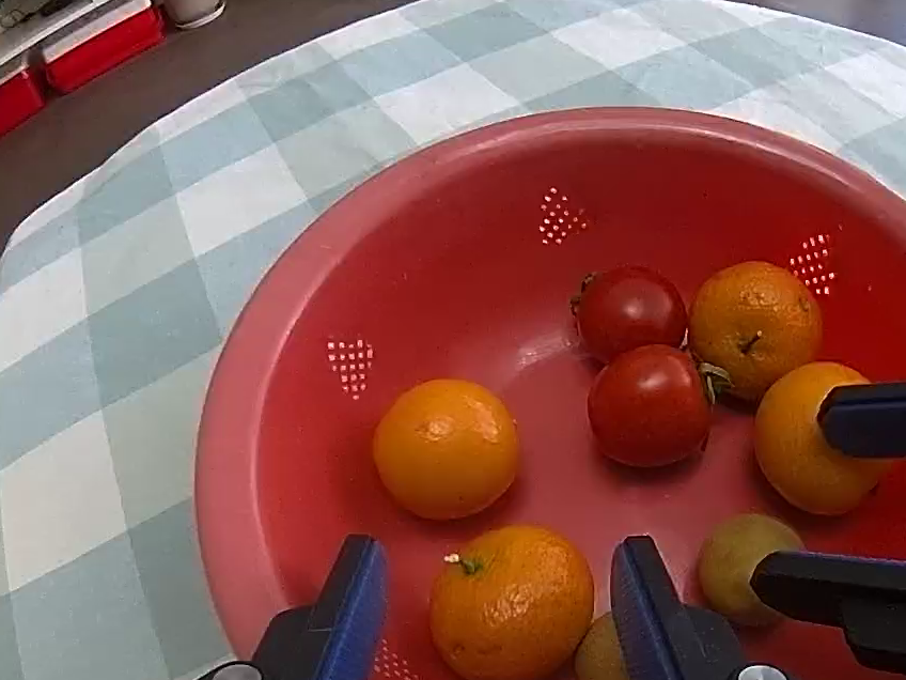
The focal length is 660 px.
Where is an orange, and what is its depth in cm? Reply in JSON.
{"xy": [511, 607], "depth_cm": 13.1}
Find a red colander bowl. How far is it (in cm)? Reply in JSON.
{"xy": [465, 236], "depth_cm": 18.5}
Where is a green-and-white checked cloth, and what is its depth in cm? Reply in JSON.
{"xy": [89, 343], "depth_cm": 22.9}
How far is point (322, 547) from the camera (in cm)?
13.7
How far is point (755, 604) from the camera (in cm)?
13.5
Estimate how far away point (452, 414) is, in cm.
15.6
